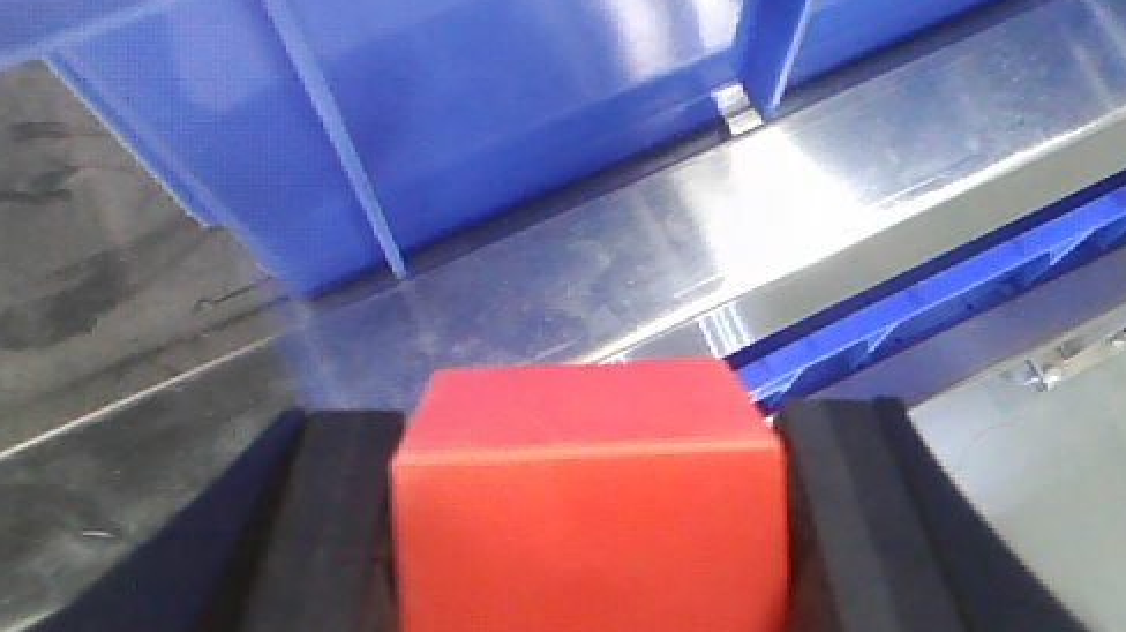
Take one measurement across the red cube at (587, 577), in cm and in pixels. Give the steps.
Actual size ≈ 3.4 cm
Edges: (398, 577), (790, 577)
Apparent size = 790 - 398 = 392 px
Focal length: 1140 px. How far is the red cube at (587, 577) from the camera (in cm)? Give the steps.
Distance = focal length · actual size / apparent size = 1140 · 3.4 / 392 = 9.9 cm
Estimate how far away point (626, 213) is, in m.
0.273
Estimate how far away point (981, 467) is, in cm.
121.2
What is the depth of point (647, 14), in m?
0.226
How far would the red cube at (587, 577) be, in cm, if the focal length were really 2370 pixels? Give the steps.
Distance = focal length · actual size / apparent size = 2370 · 3.4 / 392 = 20.6 cm
